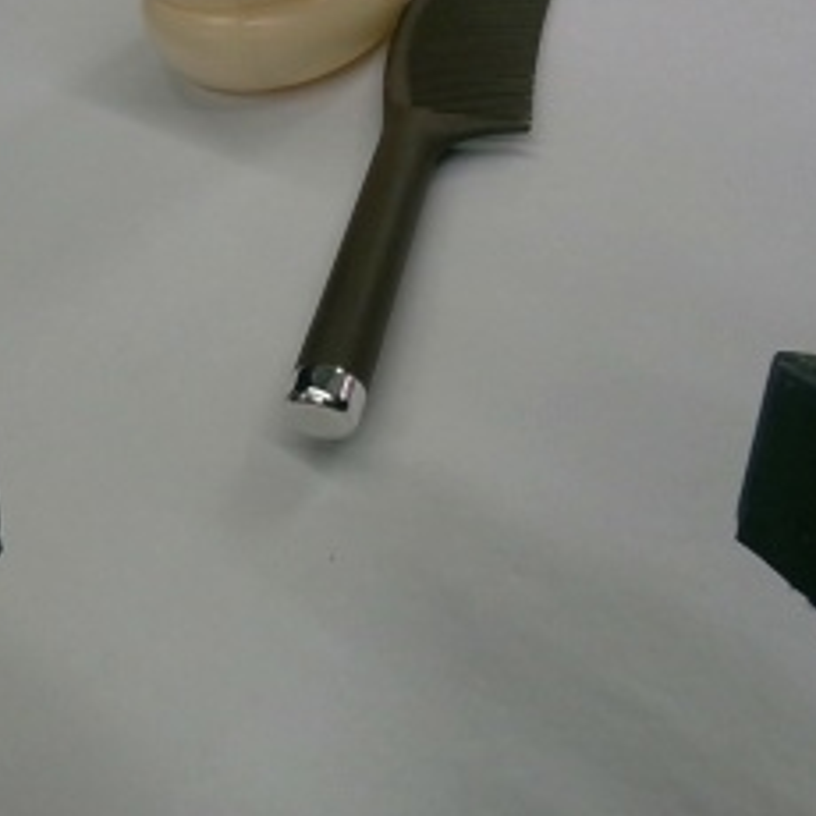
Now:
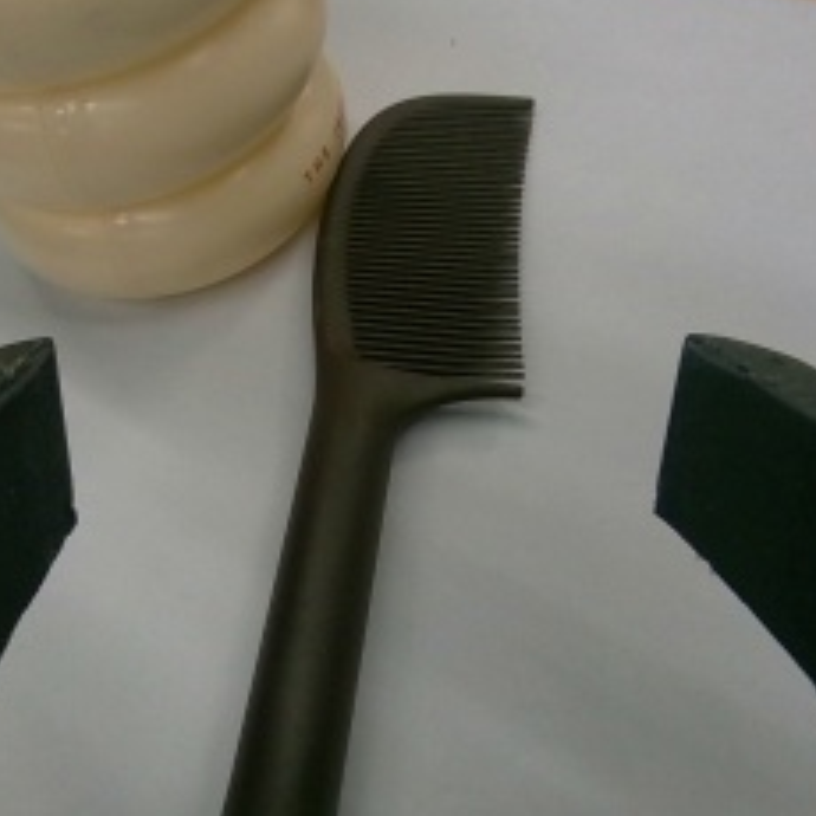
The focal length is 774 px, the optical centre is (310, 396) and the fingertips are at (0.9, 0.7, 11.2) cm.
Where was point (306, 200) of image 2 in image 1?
[385, 17]
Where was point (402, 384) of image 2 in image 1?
[442, 124]
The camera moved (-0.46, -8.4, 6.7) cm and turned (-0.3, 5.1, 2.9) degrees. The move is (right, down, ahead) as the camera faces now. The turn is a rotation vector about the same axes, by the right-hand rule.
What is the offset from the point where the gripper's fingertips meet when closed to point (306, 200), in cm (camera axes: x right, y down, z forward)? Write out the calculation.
Same point in image 1: (385, 17)
Lens distortion: small
Without the rotation = (385, 17) rotated by (0.3, -5.1, -2.9) degrees = (297, 12)
Disparity in y = 12 − 200 = -188 px
Pixels from centre = 12 − 396 = -384 px
Depth = (focal length × move down − pixels from centre × move ahead) ÷ disparity = (774 × (-8.4) − (-384) × 6.7) ÷ (-188) = (-6501.6 − (-2572.8)) ÷ (-188) = -3928.8 ÷ (-188) = 20.9 cm
Right of the camera = (x − centre x) × depth ÷ focal length = (306 − 310) × 20.9 ÷ 774 = -0.1 cm
Down from the camera = (y − centre y) × depth ÷ focal length = (200 − 396) × 20.9 ÷ 774 = -5.3 cm
Offset = (right, down, depth) − fingertips = (-0.1, -5.3, 20.9) − (0.9, 0.7, 11.2) = (-1.0, -6.0, 9.7) cm
Between the fingers? no
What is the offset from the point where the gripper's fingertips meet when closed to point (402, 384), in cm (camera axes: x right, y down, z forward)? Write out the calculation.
Same point in image 1: (442, 124)
Lens distortion: small
Without the rotation = (442, 124) rotated by (0.3, -5.1, -2.9) degrees = (358, 118)
Disparity in y = 118 − 384 = -266 px
Pixels from centre = 118 − 396 = -278 px
Depth = (focal length × move down − pixels from centre × move ahead) ÷ disparity = (774 × (-8.4) − (-278) × 6.7) ÷ (-266) = (-6501.6 − (-1862.6)) ÷ (-266) = -4639 ÷ (-266) = 17.4 cm
Right of the camera = (x − centre x) × depth ÷ focal length = (402 − 310) × 17.4 ÷ 774 = 2.1 cm
Down from the camera = (y − centre y) × depth ÷ focal length = (384 − 396) × 17.4 ÷ 774 = -0.3 cm
Offset = (right, down, depth) − fingertips = (2.1, -0.3, 17.4) − (0.9, 0.7, 11.2) = (1.2, -1.0, 6.2) cm
Between the fingers? no
